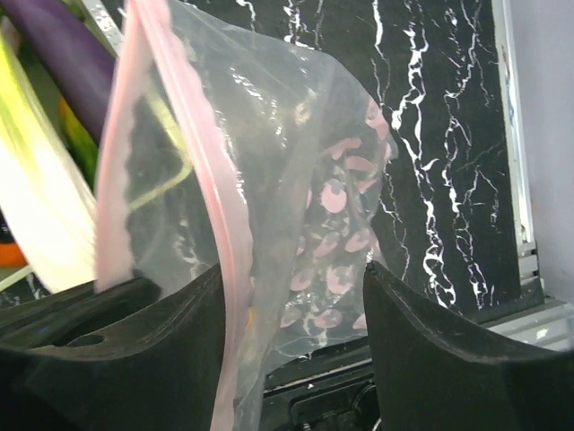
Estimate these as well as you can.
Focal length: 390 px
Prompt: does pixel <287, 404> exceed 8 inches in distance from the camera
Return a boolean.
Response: true

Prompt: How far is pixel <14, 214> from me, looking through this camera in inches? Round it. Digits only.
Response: 9

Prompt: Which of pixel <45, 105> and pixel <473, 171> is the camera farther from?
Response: pixel <473, 171>

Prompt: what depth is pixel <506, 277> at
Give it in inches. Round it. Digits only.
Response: 19

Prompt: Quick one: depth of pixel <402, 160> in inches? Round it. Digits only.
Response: 17

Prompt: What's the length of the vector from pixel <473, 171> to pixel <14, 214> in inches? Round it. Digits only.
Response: 17

